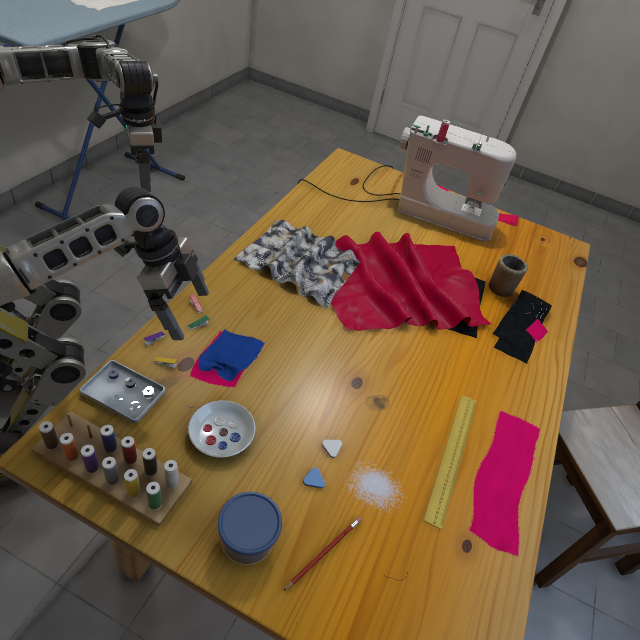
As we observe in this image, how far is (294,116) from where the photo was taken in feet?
12.027

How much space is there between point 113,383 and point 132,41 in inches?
95.70

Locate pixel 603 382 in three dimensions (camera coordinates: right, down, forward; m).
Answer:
(1.232, 0.272, 2.336)

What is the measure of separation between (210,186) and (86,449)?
226.4 centimetres

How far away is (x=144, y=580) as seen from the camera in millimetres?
1495

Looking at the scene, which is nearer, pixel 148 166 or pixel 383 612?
pixel 383 612

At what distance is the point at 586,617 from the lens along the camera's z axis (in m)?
1.618

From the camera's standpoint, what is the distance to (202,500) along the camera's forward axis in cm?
89.7

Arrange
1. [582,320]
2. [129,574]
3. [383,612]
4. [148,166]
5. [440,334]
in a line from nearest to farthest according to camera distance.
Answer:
[383,612] → [148,166] → [440,334] → [129,574] → [582,320]

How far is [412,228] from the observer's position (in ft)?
5.141

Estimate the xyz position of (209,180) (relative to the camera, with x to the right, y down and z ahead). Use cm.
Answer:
(-60.6, -76.5, 294.9)

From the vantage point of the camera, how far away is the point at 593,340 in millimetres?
2522

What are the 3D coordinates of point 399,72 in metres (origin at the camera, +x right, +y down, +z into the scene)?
(0.500, -1.555, 3.377)

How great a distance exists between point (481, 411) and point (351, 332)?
0.329 m

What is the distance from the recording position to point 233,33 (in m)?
3.587

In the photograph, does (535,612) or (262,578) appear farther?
(535,612)

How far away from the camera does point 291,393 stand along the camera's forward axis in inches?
42.54

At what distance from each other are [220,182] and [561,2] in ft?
6.627

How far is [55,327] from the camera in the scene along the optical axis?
1.604m

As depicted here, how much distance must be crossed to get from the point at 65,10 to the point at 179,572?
207.3 centimetres

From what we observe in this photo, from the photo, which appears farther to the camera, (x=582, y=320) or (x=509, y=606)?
(x=582, y=320)

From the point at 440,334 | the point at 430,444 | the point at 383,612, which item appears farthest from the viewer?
the point at 440,334

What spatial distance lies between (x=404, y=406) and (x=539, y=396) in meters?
0.320
